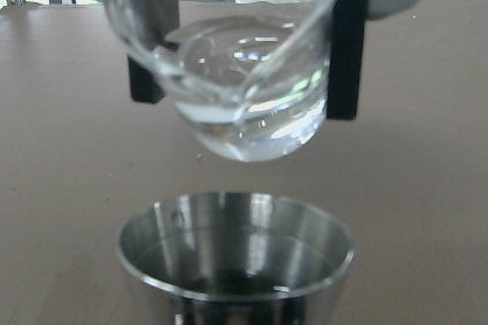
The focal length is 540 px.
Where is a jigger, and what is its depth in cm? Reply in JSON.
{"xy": [236, 274], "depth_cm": 13.2}
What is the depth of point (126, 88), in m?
0.75
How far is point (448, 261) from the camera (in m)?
0.40
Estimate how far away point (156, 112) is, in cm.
66.3
